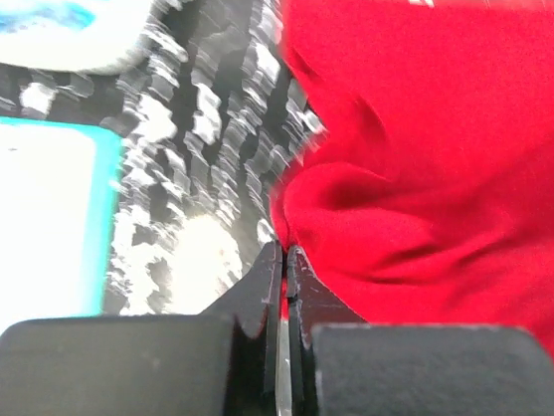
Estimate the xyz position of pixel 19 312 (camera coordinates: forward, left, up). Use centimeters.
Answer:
(39.4, 25.7, -10.4)

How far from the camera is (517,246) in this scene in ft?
1.195

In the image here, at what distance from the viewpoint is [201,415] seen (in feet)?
0.097

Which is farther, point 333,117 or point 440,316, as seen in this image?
point 333,117

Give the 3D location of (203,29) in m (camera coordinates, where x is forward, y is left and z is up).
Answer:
(0.407, 0.077, 0.188)

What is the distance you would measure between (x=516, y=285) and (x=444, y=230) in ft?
0.271

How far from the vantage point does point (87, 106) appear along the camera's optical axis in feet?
1.334

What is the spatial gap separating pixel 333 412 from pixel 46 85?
1.543 feet

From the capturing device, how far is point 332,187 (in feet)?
1.227

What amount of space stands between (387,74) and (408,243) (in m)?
0.173

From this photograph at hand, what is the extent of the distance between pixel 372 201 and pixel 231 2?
0.839 feet

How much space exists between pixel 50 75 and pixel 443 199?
0.422 metres

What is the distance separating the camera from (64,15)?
0.339 metres

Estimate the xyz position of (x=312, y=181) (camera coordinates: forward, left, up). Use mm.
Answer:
(377, -35, 26)

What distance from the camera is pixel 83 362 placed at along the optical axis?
0.032 metres

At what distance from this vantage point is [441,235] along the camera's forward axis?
1.214 feet

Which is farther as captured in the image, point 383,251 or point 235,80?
point 235,80

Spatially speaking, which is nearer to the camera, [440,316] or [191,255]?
[440,316]

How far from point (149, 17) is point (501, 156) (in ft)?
1.263

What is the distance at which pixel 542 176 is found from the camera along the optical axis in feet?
1.214

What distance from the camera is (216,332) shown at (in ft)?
0.113
